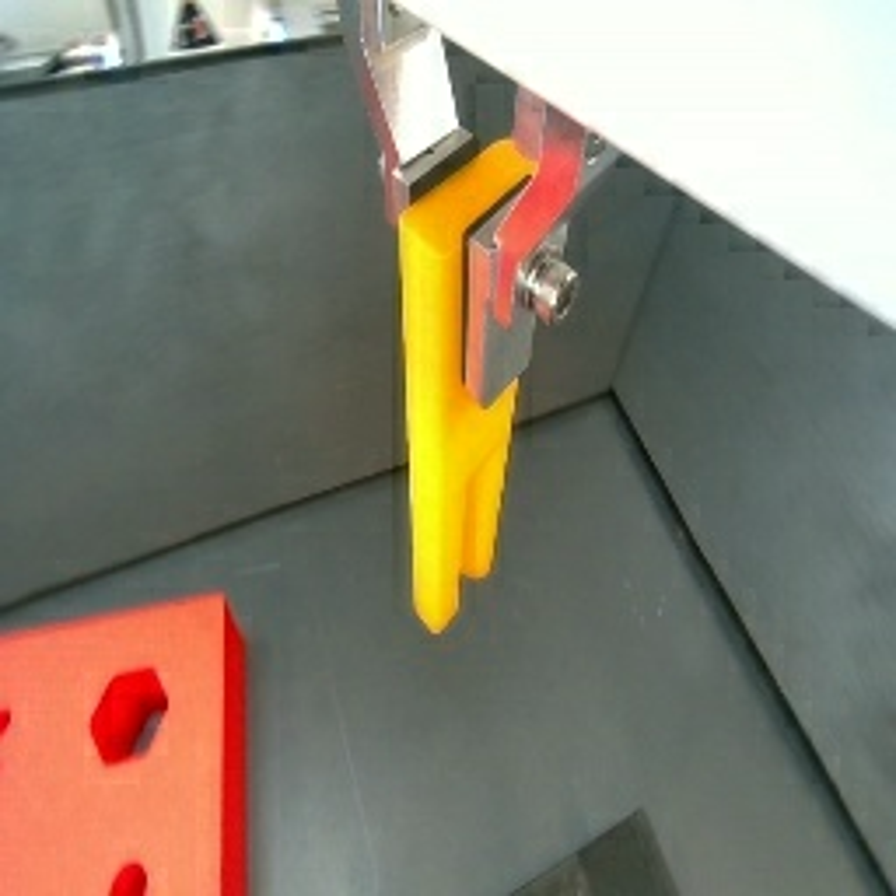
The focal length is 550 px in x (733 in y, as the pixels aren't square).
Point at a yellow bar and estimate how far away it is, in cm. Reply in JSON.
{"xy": [460, 446], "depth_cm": 17.3}
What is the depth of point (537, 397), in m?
0.411
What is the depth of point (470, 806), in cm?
29.7
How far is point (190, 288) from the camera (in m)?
0.331
